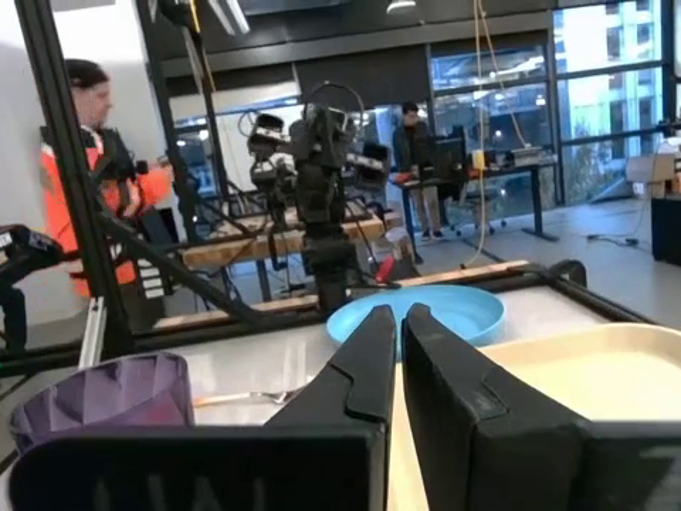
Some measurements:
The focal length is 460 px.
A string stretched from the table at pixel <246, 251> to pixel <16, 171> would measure 9.4 ft.
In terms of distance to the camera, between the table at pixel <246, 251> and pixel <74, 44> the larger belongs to pixel <74, 44>.
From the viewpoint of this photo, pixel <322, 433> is 0.1 ft away.
